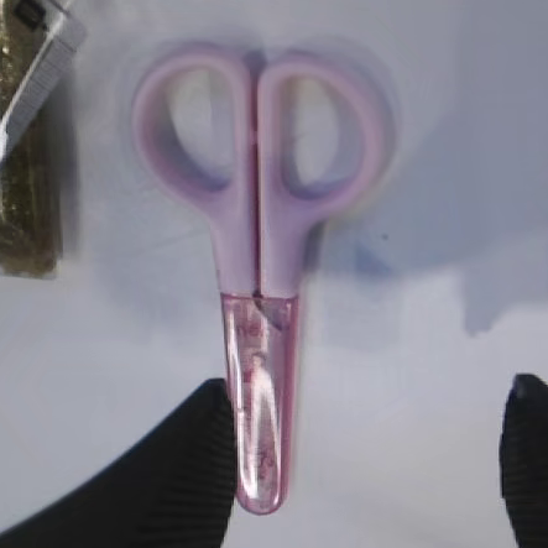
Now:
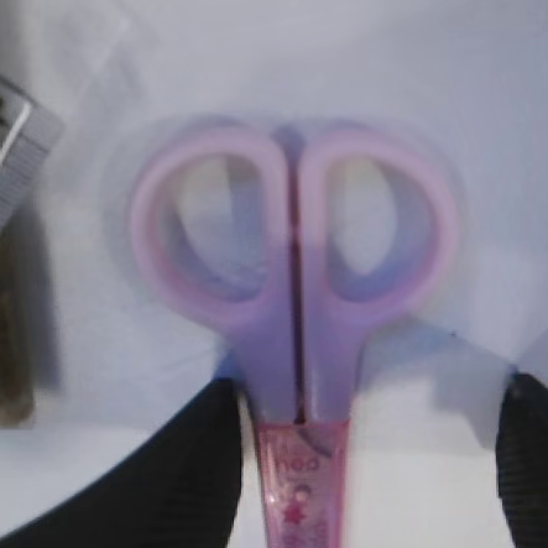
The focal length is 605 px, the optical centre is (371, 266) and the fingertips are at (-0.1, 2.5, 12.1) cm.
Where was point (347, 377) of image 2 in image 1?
[294, 261]
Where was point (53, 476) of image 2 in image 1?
[66, 328]
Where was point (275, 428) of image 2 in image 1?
[237, 299]
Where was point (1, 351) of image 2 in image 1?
[33, 211]
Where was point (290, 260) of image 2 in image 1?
[251, 160]
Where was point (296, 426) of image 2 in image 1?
[254, 299]
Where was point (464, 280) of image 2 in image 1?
[392, 190]
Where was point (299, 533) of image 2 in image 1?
[255, 394]
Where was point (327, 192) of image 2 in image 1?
[281, 105]
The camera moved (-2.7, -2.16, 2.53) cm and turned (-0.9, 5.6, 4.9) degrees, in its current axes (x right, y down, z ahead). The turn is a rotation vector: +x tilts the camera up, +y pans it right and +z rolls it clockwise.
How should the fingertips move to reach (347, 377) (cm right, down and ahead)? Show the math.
In image 1: (294, 261)
Lens distortion: small
Without the rotation = (294, 261) rotated by (0.9, -5.6, -4.9) degrees = (232, 261)
Parallax in y = 261 − 377 = -116 px
Pixels from centre = 261 − 266 = -5 px
Depth = (focal length × move down − pixels from centre × move ahead) / parallax = (605 × (-2.16) − (-5) × 2.53) / (-116) = (-1306.8 − (-12.65)) / (-116) = -1294.15 / (-116) = 11.2 cm
Right of the camera = (x − centre x) × depth / focal length = (347 − 371) × 11.2 / 605 = -0.4 cm
Down from the camera = (y − centre y) × depth / focal length = (377 − 266) × 11.2 / 605 = 2.1 cm
Offset = (right, down, depth) − fingertips = (-0.4, 2.1, 11.2) − (-0.1, 2.5, 12.1) = (-0.3, -0.4, -0.9) cm
Between the fingers? yes
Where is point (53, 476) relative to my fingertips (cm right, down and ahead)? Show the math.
In image 1: (66, 328)
Lens distortion: small
Without the rotation = (66, 328) rotated by (0.9, -5.6, -4.9) degrees = (-5, 351)
Parallax in y = 351 − 476 = -125 px
Pixels from centre = 351 − 266 = 85 px
Depth = (focal length × move down − pixels from centre × move ahead) / parallax = (605 × (-2.16) − 85 × 2.53) / (-125) = (-1306.8 − 215.05) / (-125) = -1521.85 / (-125) = 12.2 cm
Right of the camera = (x − centre x) × depth / focal length = (53 − 371) × 12.2 / 605 = -6.4 cm
Down from the camera = (y − centre y) × depth / focal length = (476 − 266) × 12.2 / 605 = 4.2 cm
Offset = (right, down, depth) − fingertips = (-6.4, 4.2, 12.2) − (-0.1, 2.5, 12.1) = (-6.3, 1.7, 0.1) cm
Between the fingers? no
